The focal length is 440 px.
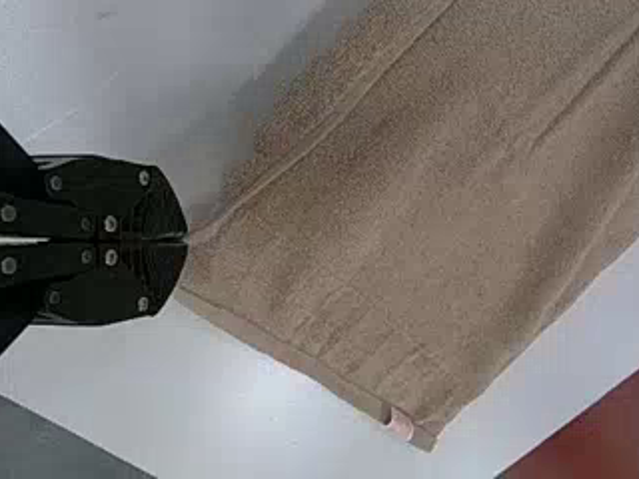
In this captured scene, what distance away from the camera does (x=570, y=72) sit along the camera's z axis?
26.5 cm

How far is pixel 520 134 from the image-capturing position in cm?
27.5

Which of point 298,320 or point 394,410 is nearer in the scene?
point 298,320

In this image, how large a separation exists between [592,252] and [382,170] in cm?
19.1

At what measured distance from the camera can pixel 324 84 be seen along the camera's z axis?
9.80 inches

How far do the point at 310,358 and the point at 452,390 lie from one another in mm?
128

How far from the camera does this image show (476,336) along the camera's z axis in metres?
0.34

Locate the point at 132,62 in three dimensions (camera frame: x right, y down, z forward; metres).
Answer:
(-0.098, -0.093, 0.229)

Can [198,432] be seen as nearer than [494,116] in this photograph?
No

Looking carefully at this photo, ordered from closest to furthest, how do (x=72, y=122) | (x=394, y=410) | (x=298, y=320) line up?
(x=72, y=122) → (x=298, y=320) → (x=394, y=410)

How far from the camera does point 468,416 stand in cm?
38.4

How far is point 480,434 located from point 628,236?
21.7cm

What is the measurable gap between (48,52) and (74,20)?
0.069ft

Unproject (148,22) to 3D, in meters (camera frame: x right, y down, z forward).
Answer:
(-0.088, -0.112, 0.224)

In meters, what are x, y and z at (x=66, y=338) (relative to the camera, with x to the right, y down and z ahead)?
(-0.154, 0.060, 0.267)

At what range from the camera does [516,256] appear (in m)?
0.32

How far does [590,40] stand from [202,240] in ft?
0.88

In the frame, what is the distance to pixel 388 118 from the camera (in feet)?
0.85

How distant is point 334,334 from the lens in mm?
305

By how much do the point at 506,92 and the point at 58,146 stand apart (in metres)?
0.26

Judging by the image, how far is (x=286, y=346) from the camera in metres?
0.30

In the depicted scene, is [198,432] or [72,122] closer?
[72,122]

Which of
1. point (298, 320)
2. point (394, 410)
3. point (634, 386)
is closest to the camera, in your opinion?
point (298, 320)
